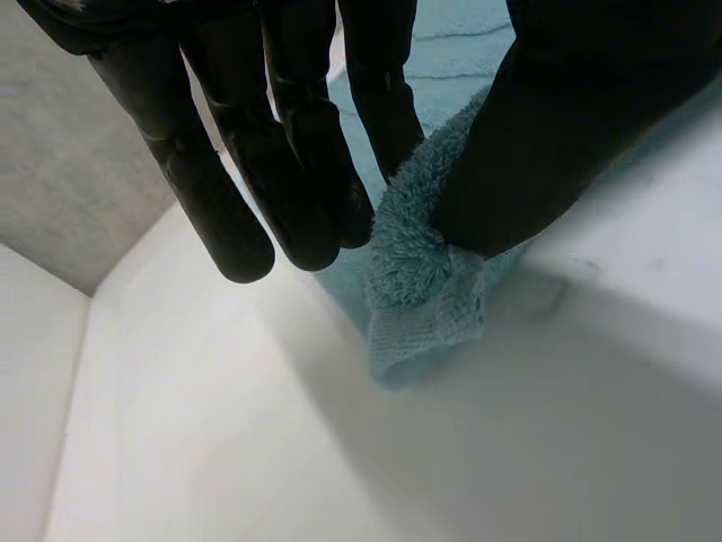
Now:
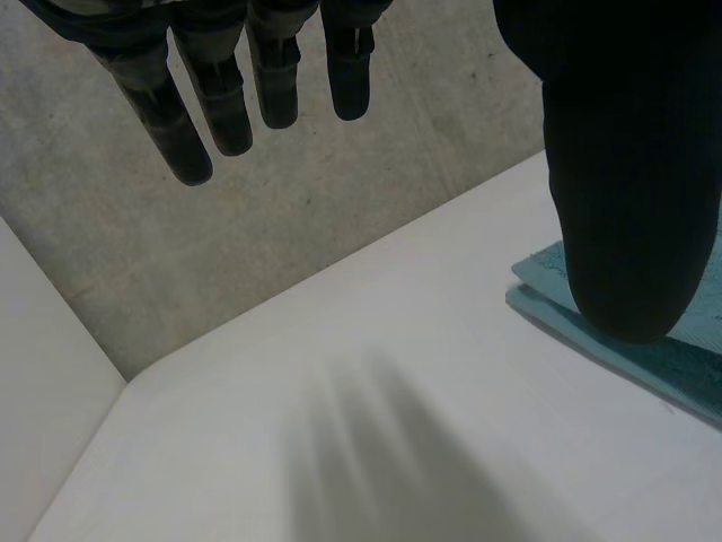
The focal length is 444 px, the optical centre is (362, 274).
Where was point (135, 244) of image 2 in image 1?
[32, 144]
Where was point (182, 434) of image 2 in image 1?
[177, 287]
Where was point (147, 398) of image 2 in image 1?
[121, 291]
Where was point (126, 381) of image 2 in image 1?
[90, 297]
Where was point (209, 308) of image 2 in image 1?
[146, 196]
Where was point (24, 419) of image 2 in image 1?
out of view
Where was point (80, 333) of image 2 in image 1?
[14, 259]
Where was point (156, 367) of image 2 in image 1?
[115, 271]
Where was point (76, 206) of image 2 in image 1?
out of view
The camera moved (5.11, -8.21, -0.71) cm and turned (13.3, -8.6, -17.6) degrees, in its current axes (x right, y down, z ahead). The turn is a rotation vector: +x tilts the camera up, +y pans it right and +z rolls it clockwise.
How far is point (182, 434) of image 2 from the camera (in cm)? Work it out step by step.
Same point in image 1: (177, 287)
Lens distortion: small
Without the rotation = (177, 287) rotated by (-13.3, 8.6, 17.6) degrees = (237, 342)
Parallax in y = 342 - 434 = -92 px
Pixels from centre = 342 - 274 = 68 px
Depth = (focal length · move down - pixels from centre · move ahead) / parallax = (444 · (-8.21) - 68 · (-0.71)) / (-92) = (-3645.24 - (-48.28)) / (-92) = -3596.96 / (-92) = 39.1 cm
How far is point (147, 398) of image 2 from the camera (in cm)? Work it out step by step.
Same point in image 1: (121, 291)
Lens distortion: small
Without the rotation = (121, 291) rotated by (-13.3, 8.6, 17.6) degrees = (188, 329)
Parallax in y = 329 - 398 = -69 px
Pixels from centre = 329 - 274 = 55 px
Depth = (focal length · move down - pixels from centre · move ahead) / parallax = (444 · (-8.21) - 55 · (-0.71)) / (-69) = (-3645.24 - (-39.05)) / (-69) = -3606.19 / (-69) = 52.3 cm
